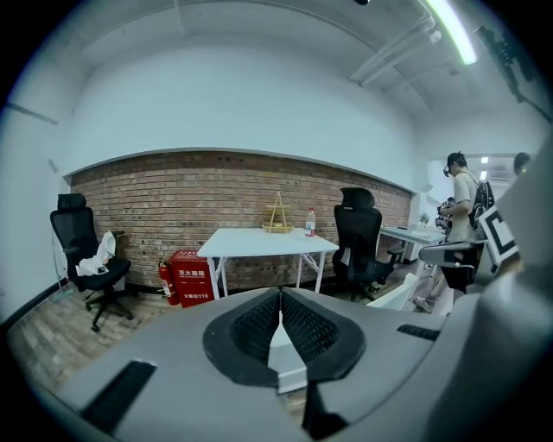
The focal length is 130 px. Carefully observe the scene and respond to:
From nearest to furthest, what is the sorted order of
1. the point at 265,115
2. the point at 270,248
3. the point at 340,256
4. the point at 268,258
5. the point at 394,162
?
the point at 270,248 → the point at 265,115 → the point at 340,256 → the point at 268,258 → the point at 394,162

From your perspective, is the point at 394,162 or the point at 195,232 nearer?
the point at 195,232

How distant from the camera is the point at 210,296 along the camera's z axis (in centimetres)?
100.9

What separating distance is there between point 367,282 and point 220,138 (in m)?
1.730

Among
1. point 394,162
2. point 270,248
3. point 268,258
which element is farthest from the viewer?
point 394,162

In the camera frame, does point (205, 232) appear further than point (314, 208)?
No

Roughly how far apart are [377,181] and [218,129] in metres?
2.004

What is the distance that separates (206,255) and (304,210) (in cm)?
100.5

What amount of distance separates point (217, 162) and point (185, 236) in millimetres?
726

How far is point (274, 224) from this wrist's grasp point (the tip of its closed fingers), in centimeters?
103.1

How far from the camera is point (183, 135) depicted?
803 millimetres

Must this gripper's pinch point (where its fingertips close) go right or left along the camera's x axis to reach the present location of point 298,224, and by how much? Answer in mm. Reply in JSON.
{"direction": "right", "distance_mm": 193}

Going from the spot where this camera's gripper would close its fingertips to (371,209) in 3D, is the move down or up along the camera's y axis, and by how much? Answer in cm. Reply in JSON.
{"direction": "up", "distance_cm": 15.5}

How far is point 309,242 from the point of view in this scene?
858 mm

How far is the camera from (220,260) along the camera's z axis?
94.1 cm

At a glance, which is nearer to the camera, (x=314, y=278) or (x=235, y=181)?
(x=235, y=181)

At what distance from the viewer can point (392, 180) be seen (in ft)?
4.871

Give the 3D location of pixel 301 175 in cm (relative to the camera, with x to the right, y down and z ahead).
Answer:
(23.1, -47.6, 125.4)

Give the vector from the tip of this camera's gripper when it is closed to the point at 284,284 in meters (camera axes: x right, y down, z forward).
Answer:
(0.058, 0.640, 1.289)

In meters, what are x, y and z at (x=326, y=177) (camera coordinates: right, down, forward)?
(0.511, -0.496, 1.328)

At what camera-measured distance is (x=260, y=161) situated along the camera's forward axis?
1131mm

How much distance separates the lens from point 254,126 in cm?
94.0

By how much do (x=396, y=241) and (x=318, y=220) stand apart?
5.953 ft

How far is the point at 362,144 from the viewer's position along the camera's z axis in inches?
49.14

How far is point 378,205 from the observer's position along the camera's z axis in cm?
162.5

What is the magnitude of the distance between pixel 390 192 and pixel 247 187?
6.980 feet

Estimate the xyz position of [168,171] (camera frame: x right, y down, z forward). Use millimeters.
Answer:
(-992, -466, 923)
